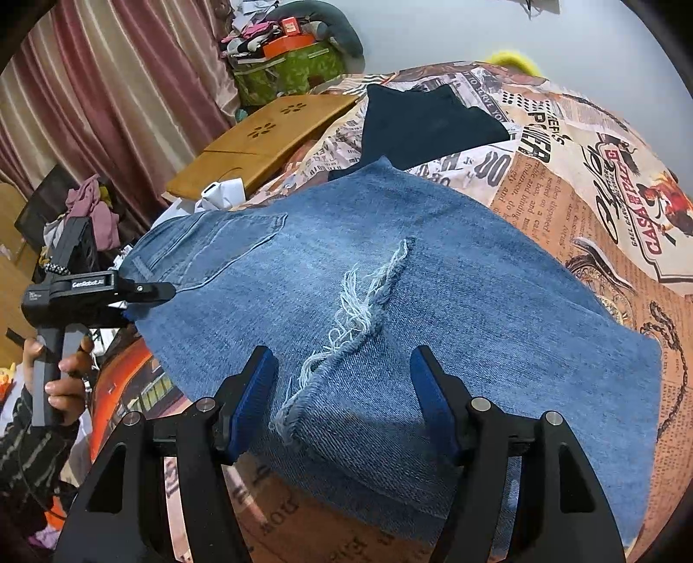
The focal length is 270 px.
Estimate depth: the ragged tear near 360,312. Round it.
Approximately 0.13 m

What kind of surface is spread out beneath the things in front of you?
Newspaper-print bedding

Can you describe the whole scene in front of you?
A piece of blue denim clothing with a frayed white rip lies in front of my black gripper, on bedding printed with newspaper-style text and pictures. A dark cloth and a brownish-yellow flat item lie behind it, and at the left a hand holds a black device. Striped curtains and a pile of assorted belongings are in the background.

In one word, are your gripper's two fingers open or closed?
Open

